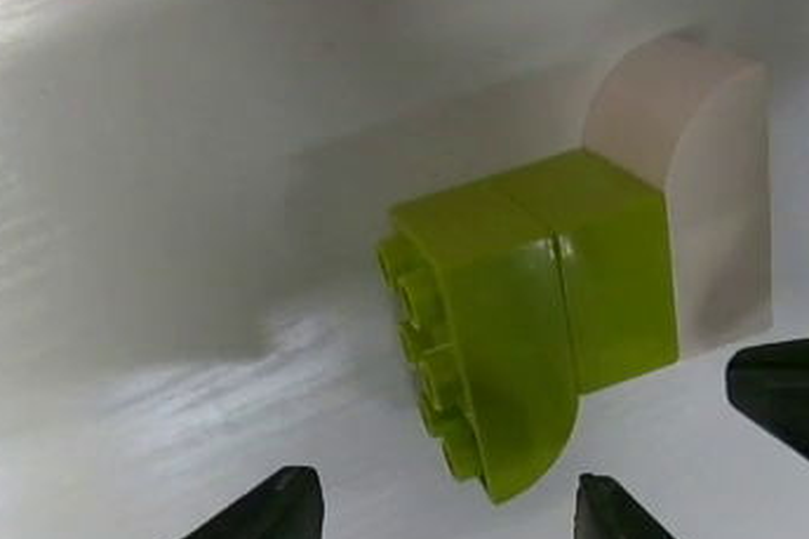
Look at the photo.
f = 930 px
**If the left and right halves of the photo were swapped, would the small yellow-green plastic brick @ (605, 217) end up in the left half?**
Yes

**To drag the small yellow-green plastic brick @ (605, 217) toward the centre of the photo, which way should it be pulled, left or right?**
Left

